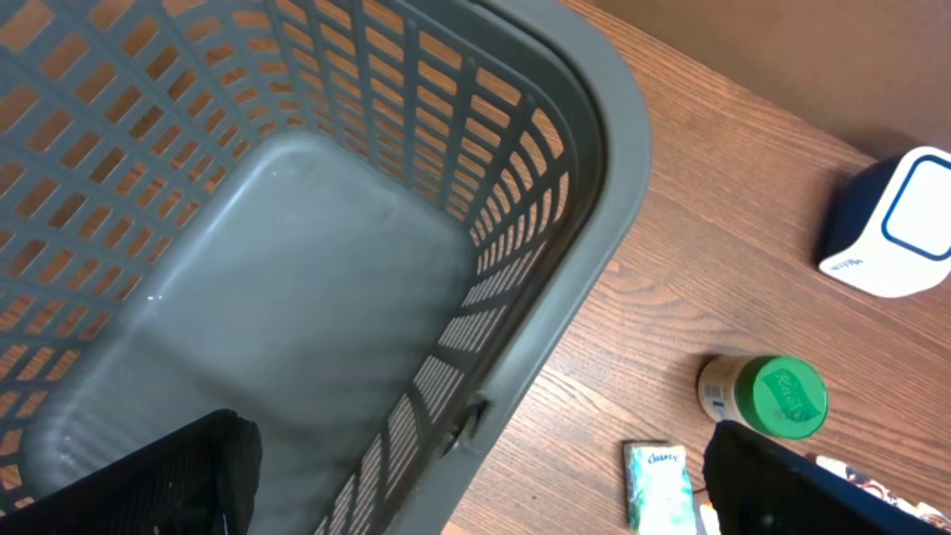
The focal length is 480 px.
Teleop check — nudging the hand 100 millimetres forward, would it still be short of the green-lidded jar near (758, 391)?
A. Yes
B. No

A.

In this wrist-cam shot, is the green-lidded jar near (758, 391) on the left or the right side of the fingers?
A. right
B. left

A.

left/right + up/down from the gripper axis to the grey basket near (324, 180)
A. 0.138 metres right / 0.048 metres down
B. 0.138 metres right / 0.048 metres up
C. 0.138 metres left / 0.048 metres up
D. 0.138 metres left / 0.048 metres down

D.

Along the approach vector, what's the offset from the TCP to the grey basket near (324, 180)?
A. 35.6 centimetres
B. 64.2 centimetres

A.

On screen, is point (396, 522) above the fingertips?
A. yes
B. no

B.

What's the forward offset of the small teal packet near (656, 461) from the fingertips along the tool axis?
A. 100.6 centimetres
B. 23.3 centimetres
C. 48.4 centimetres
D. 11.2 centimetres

B.

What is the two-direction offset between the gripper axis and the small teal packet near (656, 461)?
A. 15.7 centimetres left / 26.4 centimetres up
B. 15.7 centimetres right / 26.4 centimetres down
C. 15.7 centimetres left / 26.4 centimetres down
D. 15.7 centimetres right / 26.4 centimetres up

B.

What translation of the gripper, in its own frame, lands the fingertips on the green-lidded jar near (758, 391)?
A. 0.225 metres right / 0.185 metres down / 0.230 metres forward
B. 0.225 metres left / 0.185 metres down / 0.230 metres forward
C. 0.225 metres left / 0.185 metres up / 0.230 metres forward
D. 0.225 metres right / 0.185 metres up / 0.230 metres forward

A.

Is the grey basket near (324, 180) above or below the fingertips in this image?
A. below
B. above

B.

